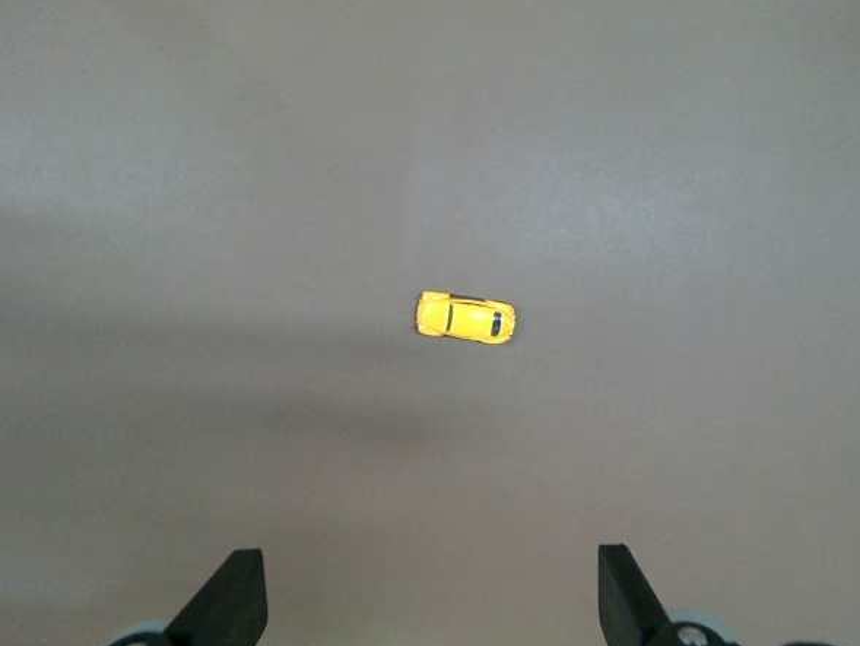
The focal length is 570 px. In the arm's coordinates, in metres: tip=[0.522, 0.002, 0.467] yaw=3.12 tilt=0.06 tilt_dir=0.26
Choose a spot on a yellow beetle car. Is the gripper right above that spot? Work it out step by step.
Yellow beetle car: pixel (482, 320)
Where the gripper would land: (481, 346)
Gap right in the image ~ 0.002 m
Gap up in the image ~ 0.032 m
Image right, in the arm's axes = (cos(yaw), sin(yaw)) = (cos(3.12), sin(3.12)) = (-1.000, 0.022)
Image up, in the arm's axes = (-sin(yaw), cos(yaw)) = (-0.022, -1.000)
Move = gap right * image right + gap up * image up = 0.002 * (-1.000, 0.022) + 0.032 * (-0.022, -1.000) = (-0.003, -0.032) m
Target = tip + move = (0.522, 0.002) + (-0.003, -0.032) = (0.519, -0.030) m
Distance to move = sqrt((-0.003)**2 + (-0.032)**2) = 0.032 m
Lined up (within 0.02 m)? 0.032 >= 0.02, so no
